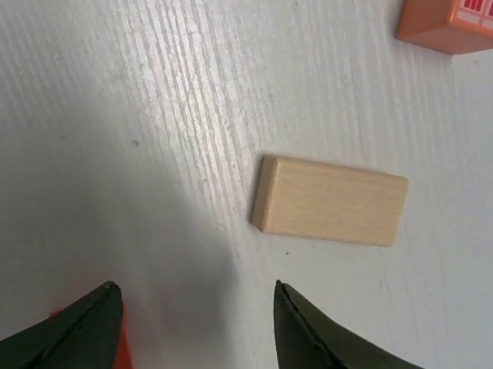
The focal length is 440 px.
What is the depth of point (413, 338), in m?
0.217
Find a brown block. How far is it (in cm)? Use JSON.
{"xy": [315, 200], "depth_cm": 17.0}
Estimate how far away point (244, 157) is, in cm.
17.4
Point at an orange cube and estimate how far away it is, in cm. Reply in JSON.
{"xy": [457, 11], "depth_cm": 14.5}
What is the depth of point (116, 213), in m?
0.169
